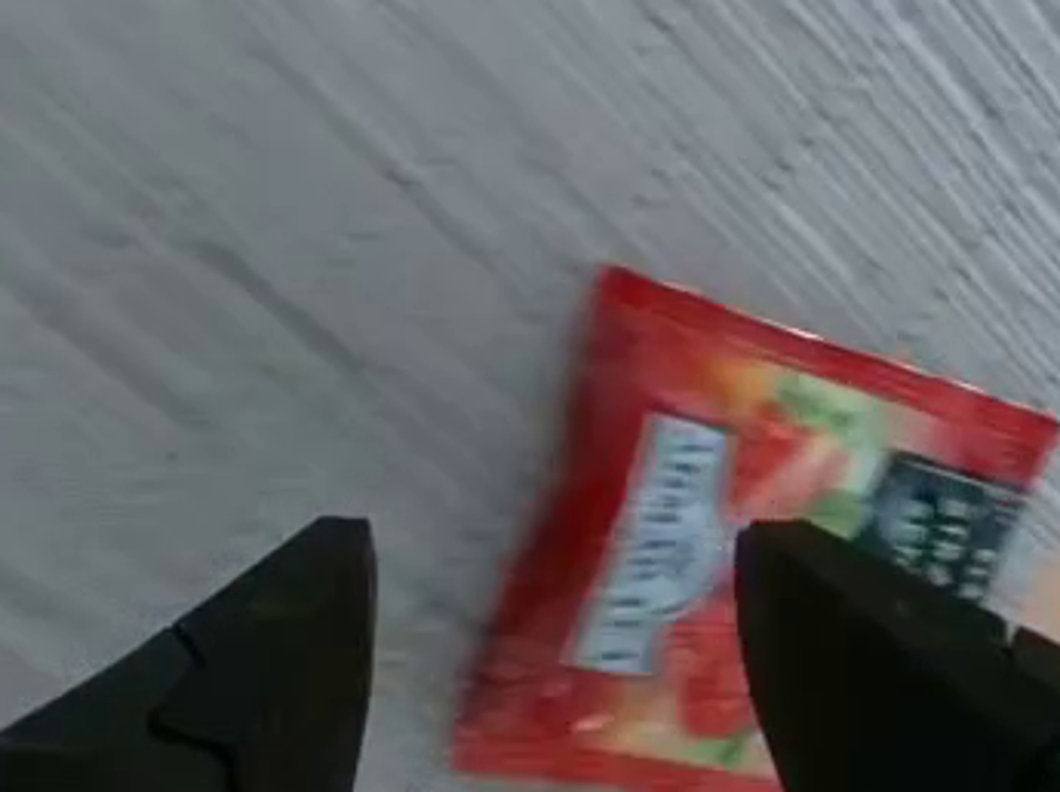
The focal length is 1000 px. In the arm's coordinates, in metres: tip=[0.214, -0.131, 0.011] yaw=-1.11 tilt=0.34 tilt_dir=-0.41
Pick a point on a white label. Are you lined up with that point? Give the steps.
White label: at (671, 538)
Going straight down, the gripper lands at: (521, 512)
Error right in the image ≈ 0.018 m
Error up in the image ≈ -0.004 m
Image right, in the arm's axes = (cos(yaw), sin(yaw)) = (cos(-1.11), sin(-1.11)) = (0.445, -0.896)
Image up, in the arm's axes = (-sin(yaw), cos(yaw)) = (0.896, 0.445)
Move = error right · image right + error up · image up = 0.018 · (0.445, -0.896) + (-0.004) · (0.896, 0.445) = (0.004, -0.018) m
Goal = tip + move = (0.214, -0.131) + (0.004, -0.018) = (0.218, -0.149) m
Distance to move = √(0.004² + (-0.018)²) = 0.018 m
Lined up (within 0.02 m)? 0.018 < 0.02, so yes
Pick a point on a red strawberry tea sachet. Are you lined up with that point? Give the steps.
Red strawberry tea sachet: at (745, 425)
Going straight down, the gripper lands at: (521, 512)
Error right in the image ≈ 0.028 m
Error up in the image ≈ 0.011 m
Image right, in the arm's axes = (cos(yaw), sin(yaw)) = (cos(-1.11), sin(-1.11)) = (0.445, -0.896)
Image up, in the arm's axes = (-sin(yaw), cos(yaw)) = (0.896, 0.445)
Move = error right · image right + error up · image up = 0.028 · (0.445, -0.896) + 0.011 · (0.896, 0.445) = (0.022, -0.020) m
Goal = tip + move = (0.214, -0.131) + (0.022, -0.020) = (0.236, -0.151) m
Distance to move = √(0.022² + (-0.020)²) = 0.030 m
Lined up (within 0.02 m)? 0.030 ≥ 0.02, so no
